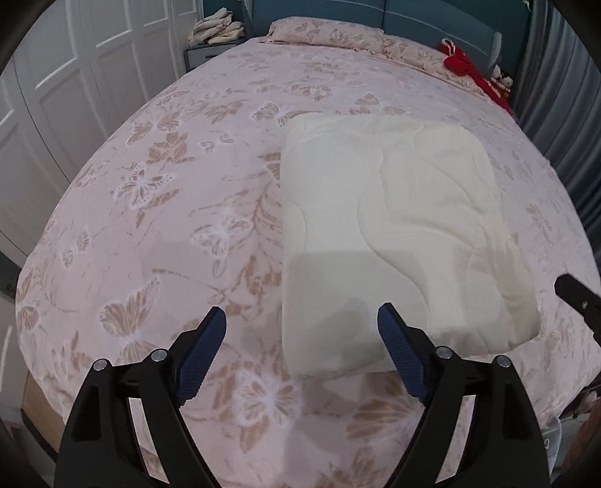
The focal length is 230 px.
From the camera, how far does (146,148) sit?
1.144 ft

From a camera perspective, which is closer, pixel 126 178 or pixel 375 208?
pixel 375 208

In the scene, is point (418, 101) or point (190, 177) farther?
point (418, 101)

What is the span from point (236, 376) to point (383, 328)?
15.1 centimetres

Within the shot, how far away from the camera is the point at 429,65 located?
2.839ft

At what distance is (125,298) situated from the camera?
0.677ft

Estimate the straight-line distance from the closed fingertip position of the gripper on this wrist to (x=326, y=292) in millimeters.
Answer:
24

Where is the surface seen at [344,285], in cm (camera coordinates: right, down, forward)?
(2.8, 2.7, 14.6)

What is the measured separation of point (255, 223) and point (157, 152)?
0.854ft

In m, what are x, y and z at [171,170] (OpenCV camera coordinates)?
(-0.208, -0.118, 0.318)

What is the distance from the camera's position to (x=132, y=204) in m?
0.278

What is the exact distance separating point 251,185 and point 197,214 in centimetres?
8.5

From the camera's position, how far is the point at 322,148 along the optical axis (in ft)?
0.680

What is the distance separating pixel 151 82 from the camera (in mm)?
955

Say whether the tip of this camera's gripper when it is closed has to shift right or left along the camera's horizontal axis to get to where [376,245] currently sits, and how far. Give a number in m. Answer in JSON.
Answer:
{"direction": "right", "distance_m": 0.051}

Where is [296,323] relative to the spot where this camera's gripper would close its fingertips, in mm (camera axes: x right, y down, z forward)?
(-3, 18, 18)

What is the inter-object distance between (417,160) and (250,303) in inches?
8.26

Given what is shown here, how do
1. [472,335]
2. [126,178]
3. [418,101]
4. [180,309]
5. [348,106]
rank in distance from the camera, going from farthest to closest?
[418,101]
[348,106]
[126,178]
[180,309]
[472,335]

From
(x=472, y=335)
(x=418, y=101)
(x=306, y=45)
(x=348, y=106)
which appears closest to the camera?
(x=472, y=335)

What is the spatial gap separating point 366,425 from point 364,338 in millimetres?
117

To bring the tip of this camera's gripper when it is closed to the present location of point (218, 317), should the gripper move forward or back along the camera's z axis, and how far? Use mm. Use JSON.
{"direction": "back", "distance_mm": 24}

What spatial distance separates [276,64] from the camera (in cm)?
65.0

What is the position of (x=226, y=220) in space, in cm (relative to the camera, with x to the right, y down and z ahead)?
(-9.2, -2.9, 27.7)

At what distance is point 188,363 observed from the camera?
7.0 cm

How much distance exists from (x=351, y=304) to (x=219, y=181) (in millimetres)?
261

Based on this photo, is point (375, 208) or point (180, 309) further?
point (180, 309)

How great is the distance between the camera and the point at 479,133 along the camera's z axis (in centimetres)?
52.8
